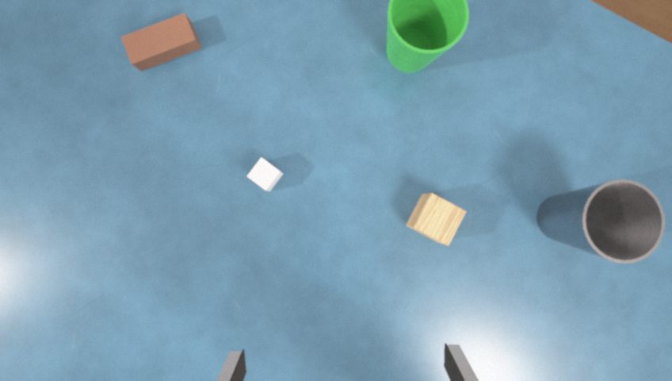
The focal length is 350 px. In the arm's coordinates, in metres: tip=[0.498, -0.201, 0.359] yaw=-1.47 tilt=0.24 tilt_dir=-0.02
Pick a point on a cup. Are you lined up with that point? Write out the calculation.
Cup: at (423, 31)
Going straight down, the gripper lands at: (334, 254)
Offset right in the picture ~ 0.118 m
Offset up in the picture ~ 0.264 m
Picture right, in the arm's axes = (cos(yaw), sin(yaw)) = (cos(-1.47), sin(-1.47)) = (0.101, -0.995)
Picture up, in the arm's axes = (-sin(yaw), cos(yaw)) = (0.995, 0.101)
Move = offset right * picture right + offset up * picture up = 0.118 * (0.101, -0.995) + 0.264 * (0.995, 0.101) = (0.275, -0.091) m
Target = tip + move = (0.498, -0.201) + (0.275, -0.091) = (0.773, -0.292) m
Length of the move = sqrt(0.275**2 + (-0.091)**2) = 0.290 m
Lined up (within 0.02 m)? 0.290 >= 0.02, so no
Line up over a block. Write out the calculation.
Block: at (161, 42)
Going straight down, the gripper lands at: (334, 254)
Offset right in the picture ~ -0.191 m
Offset up in the picture ~ 0.252 m
Picture right, in the arm's axes = (cos(yaw), sin(yaw)) = (cos(-1.47), sin(-1.47)) = (0.101, -0.995)
Picture up, in the arm's axes = (-sin(yaw), cos(yaw)) = (0.995, 0.101)
Move = offset right * picture right + offset up * picture up = -0.191 * (0.101, -0.995) + 0.252 * (0.995, 0.101) = (0.231, 0.215) m
Target = tip + move = (0.498, -0.201) + (0.231, 0.215) = (0.729, 0.014) m
Length of the move = sqrt(0.231**2 + 0.215**2) = 0.316 m
Lined up already (within 0.02 m)? 0.316 >= 0.02, so no
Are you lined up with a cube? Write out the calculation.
Cube: at (436, 218)
Going straight down, the gripper lands at: (334, 254)
Offset right in the picture ~ 0.111 m
Offset up in the picture ~ 0.039 m
Picture right, in the arm's axes = (cos(yaw), sin(yaw)) = (cos(-1.47), sin(-1.47)) = (0.101, -0.995)
Picture up, in the arm's axes = (-sin(yaw), cos(yaw)) = (0.995, 0.101)
Move = offset right * picture right + offset up * picture up = 0.111 * (0.101, -0.995) + 0.039 * (0.995, 0.101) = (0.050, -0.107) m
Target = tip + move = (0.498, -0.201) + (0.050, -0.107) = (0.548, -0.308) m
Length of the move = sqrt(0.050**2 + (-0.107)**2) = 0.118 m
Lined up (within 0.02 m)? 0.118 >= 0.02, so no
